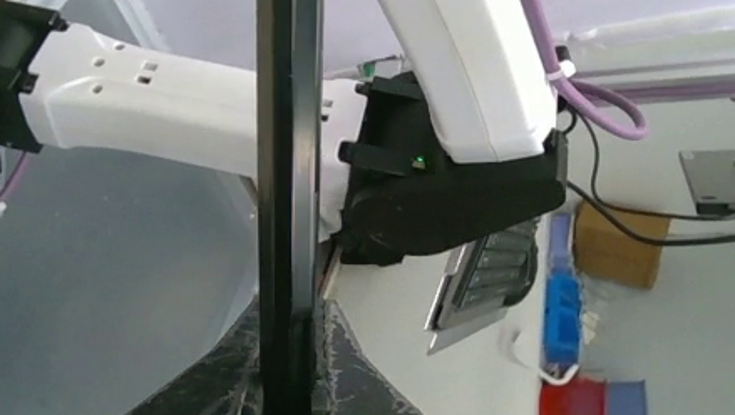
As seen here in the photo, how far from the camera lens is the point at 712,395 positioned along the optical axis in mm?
2691

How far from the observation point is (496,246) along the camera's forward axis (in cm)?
68.8

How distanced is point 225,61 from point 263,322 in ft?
2.47

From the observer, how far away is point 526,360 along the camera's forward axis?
2.66 meters

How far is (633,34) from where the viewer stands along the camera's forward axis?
0.70m

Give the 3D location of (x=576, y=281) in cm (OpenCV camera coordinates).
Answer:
(83.2, 29.5, 291.5)

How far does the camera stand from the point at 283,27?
86 mm

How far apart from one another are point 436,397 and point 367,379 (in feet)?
8.71

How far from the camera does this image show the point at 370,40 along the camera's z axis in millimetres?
755

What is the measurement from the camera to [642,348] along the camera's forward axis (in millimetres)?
2885

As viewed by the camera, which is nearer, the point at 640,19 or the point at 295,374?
the point at 295,374

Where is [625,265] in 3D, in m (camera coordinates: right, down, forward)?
(1.069, 0.238, 3.040)

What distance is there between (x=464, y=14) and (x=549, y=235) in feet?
9.43

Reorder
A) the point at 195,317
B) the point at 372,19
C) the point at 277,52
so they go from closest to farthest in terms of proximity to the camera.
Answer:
1. the point at 277,52
2. the point at 372,19
3. the point at 195,317

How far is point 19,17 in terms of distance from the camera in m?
0.43

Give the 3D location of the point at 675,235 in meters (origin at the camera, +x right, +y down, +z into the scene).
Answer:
(1.294, 0.114, 3.077)

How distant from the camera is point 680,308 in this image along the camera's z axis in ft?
9.71

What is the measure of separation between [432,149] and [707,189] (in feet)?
1.06

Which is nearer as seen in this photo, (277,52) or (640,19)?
(277,52)

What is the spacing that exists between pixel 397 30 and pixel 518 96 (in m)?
0.06

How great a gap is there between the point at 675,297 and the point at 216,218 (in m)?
2.59

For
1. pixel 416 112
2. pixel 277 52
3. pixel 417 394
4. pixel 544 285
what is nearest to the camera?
pixel 277 52

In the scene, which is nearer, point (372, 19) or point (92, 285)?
point (92, 285)
